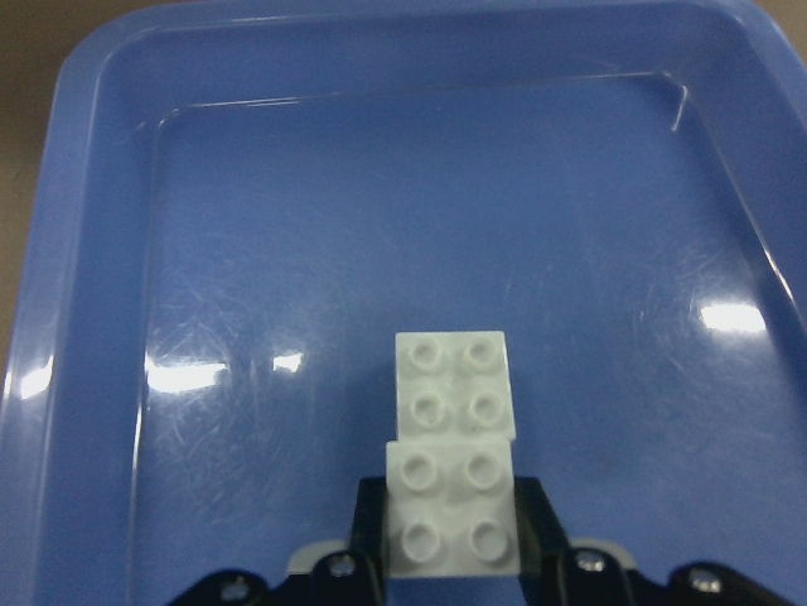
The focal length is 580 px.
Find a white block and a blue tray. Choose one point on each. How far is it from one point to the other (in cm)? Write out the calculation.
White block: pixel (452, 375), depth ≈ 16.4 cm
Blue tray: pixel (284, 183), depth ≈ 21.8 cm
Difference across the image ≈ 8.8 cm
Depth difference = 21.8 - 16.4 = 5.4 cm
Total distance = √(difference across the image² + depth difference²) = √(8.8² + 5.4²) = 10.3 cm
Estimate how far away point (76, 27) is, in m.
0.257
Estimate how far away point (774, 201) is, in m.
0.208
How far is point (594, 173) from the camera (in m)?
0.225
